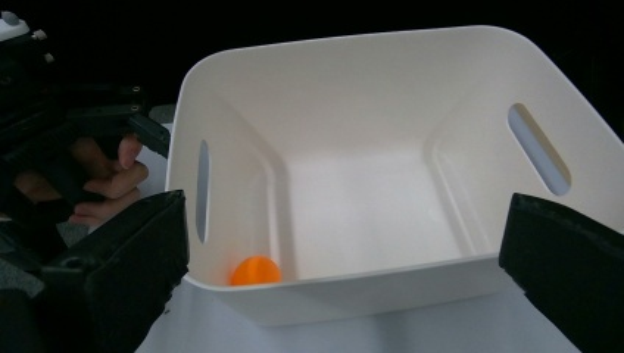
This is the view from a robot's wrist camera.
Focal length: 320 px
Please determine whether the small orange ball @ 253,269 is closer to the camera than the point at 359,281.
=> No
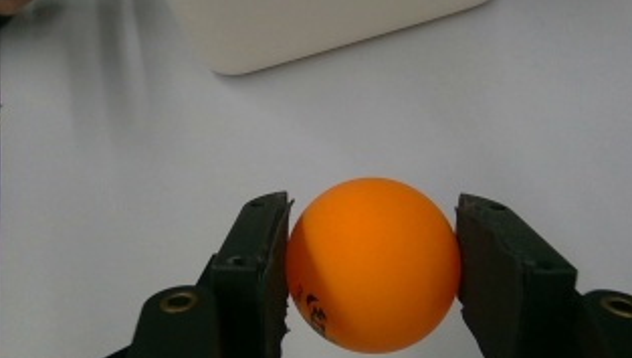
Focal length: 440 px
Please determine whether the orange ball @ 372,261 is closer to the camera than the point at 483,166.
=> Yes
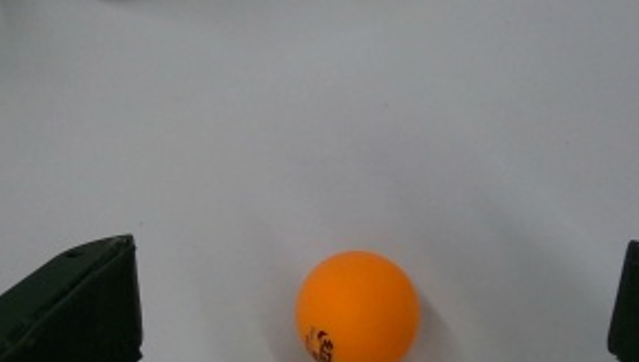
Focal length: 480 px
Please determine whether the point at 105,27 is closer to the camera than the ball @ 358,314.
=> No
